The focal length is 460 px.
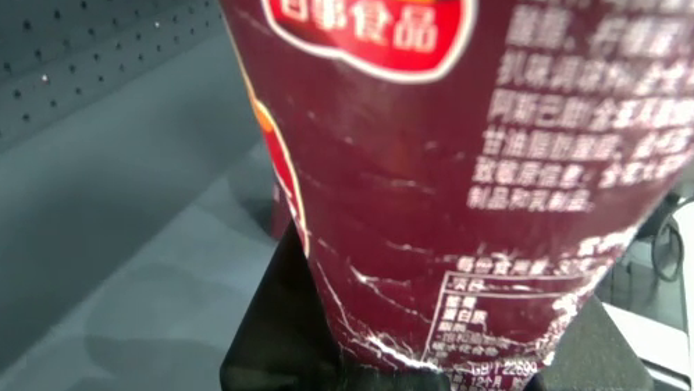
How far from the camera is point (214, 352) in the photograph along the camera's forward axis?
0.299 m

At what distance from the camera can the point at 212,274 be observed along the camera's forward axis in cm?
33.6

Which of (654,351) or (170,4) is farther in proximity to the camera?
(170,4)

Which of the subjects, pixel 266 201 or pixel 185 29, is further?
pixel 185 29

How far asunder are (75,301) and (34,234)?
0.063 m

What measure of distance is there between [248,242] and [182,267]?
0.169 ft

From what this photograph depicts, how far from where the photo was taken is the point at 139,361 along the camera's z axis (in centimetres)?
28.5

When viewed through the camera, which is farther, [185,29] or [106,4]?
[185,29]

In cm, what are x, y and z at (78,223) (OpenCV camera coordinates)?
(-19.3, 2.0, 33.7)

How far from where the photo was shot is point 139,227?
347 mm

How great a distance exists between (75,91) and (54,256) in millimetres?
163

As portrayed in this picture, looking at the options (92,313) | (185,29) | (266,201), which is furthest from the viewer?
(185,29)

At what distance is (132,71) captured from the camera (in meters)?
0.455

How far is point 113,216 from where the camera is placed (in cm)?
34.8

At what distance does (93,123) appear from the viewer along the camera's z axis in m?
0.407

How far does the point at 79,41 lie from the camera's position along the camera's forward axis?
0.384 m

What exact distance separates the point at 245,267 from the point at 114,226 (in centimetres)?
10.0

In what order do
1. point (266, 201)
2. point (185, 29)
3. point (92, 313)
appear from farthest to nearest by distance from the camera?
point (185, 29) → point (266, 201) → point (92, 313)

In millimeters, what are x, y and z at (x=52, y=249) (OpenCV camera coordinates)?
(-200, 37, 319)

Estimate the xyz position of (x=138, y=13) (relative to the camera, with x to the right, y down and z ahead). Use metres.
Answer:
(-0.197, -0.172, 0.432)

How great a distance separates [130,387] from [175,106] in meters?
0.268

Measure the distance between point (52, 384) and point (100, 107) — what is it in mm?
250

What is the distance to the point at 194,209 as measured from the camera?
0.370 meters
